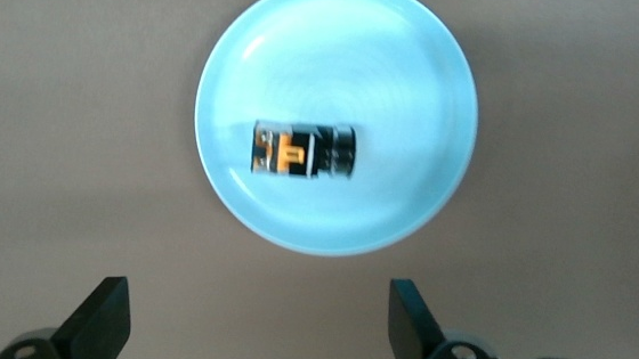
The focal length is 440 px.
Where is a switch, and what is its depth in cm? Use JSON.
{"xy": [302, 151], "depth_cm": 27.5}
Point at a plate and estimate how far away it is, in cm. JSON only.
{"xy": [374, 51], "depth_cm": 29.4}
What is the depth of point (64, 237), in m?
0.330
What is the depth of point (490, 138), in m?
0.313
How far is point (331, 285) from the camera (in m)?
0.337
